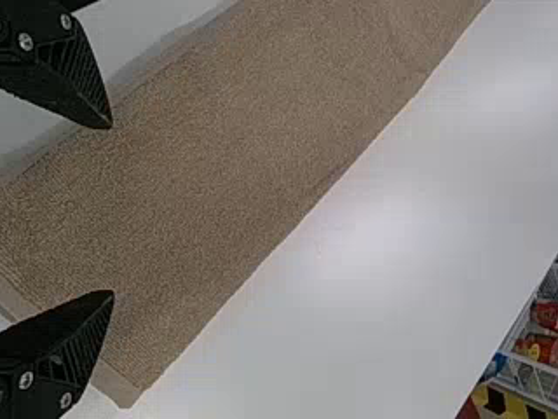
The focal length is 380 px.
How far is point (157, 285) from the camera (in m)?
0.268
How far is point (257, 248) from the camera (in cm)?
30.3
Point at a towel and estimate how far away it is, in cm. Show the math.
Position in the image: (231, 164)
Edges: (148, 67), (308, 211)
Apparent size = sqrt((308 - 148)**2 + (211 - 67)**2) = 215 px
Actual size ~ 16.6 cm
Depth = focal length * actual size / apparent size = 380 * 16.6 / 215 = 29.3 cm
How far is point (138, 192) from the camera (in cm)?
25.8
